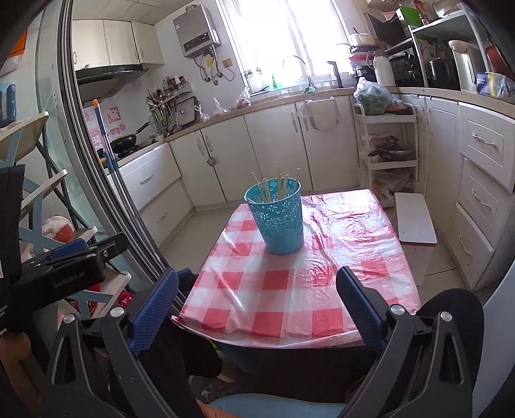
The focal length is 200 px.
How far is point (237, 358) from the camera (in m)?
0.51
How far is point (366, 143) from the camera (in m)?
0.96
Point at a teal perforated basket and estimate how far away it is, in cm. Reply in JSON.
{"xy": [277, 219], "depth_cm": 42.2}
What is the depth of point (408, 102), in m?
0.79
